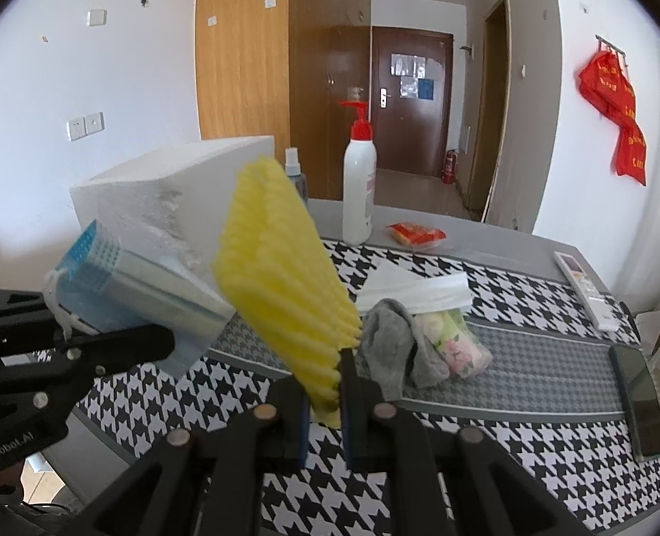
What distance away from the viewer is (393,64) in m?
2.87

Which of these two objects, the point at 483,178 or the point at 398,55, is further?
the point at 398,55

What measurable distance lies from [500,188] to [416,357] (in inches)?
75.63

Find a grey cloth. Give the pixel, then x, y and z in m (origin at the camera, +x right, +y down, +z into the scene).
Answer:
[393,343], at (0.049, 0.058, 0.211)

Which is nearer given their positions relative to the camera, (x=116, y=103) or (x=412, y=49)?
(x=116, y=103)

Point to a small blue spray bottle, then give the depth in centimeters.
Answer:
[295,171], 40.9 centimeters

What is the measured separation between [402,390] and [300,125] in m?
1.54

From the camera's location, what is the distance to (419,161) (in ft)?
11.46

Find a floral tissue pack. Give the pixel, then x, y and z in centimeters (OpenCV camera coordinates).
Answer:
[453,343], at (10.4, 6.2, 21.8)

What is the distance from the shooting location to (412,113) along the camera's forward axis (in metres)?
3.17

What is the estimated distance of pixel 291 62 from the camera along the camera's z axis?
1149 millimetres

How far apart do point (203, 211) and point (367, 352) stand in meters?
0.18

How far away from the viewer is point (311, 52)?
132.8 cm

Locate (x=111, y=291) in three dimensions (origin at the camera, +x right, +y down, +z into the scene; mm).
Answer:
(-84, 8, 86)

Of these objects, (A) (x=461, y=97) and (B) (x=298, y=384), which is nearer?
(B) (x=298, y=384)

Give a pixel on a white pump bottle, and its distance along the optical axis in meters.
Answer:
(360, 190), 0.363 meters

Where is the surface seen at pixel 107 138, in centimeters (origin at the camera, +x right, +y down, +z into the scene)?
(-95.2, -58.0, 85.8)

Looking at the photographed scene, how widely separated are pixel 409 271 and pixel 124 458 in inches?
14.10

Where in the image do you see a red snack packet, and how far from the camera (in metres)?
(416, 234), 0.395 metres

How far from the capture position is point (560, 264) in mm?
367

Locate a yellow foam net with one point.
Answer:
(286, 273)

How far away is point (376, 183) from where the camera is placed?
3.13 metres

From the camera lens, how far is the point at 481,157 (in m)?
2.28
